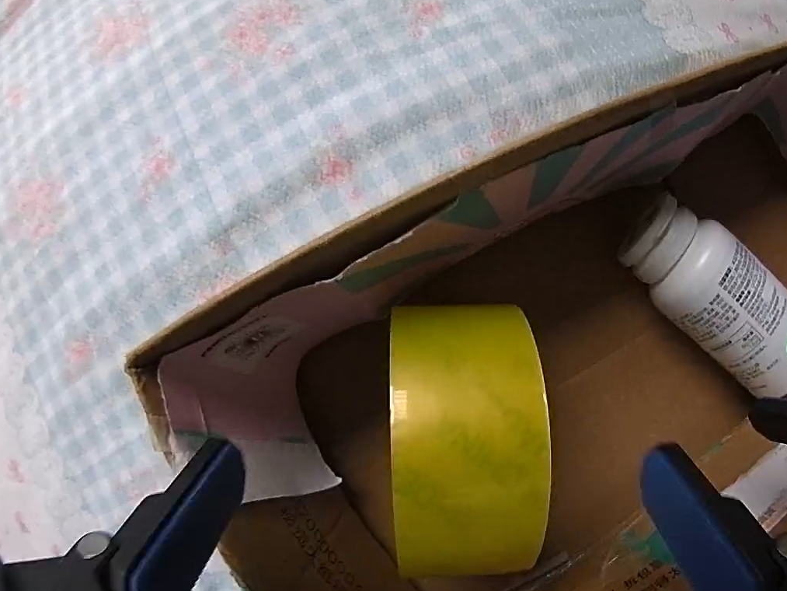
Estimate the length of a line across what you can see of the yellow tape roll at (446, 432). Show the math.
Real span ≈ 4.4 cm
Opposite edges: (391, 442), (548, 438)
Span in the image = √((548 − 391)² + (442 − 438)²) = 157 px
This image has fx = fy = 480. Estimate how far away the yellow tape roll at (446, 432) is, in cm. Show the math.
Depth = focal length × real span ÷ span in the image = 480 × 4.4 ÷ 157 = 13.5 cm
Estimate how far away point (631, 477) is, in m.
0.206
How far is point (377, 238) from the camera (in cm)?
13.0
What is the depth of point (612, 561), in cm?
18.5
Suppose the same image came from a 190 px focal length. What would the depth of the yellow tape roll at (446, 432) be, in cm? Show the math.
Depth = focal length × real span ÷ span in the image = 190 × 4.4 ÷ 157 = 5.3 cm
